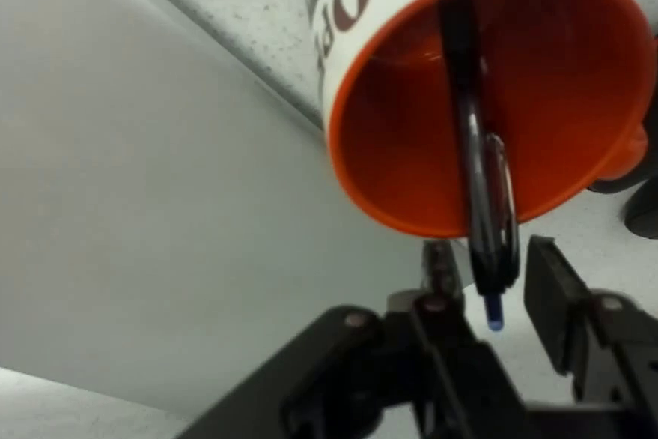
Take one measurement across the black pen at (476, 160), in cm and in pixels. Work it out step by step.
True size ≈ 1.4 cm
Endpoints: (460, 163), (506, 157)
Apparent size = sqrt((506 - 460)^2 + (163 - 157)^2) = 46 px
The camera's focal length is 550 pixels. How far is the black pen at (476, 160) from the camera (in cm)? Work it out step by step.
Depth = focal length * true size / apparent size = 550 * 1.4 / 46 = 16.7 cm
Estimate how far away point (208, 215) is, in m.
0.255
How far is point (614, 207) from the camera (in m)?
0.322
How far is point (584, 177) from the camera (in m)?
0.157
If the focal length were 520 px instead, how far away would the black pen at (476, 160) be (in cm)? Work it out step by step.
Depth = focal length * true size / apparent size = 520 * 1.4 / 46 = 15.8 cm
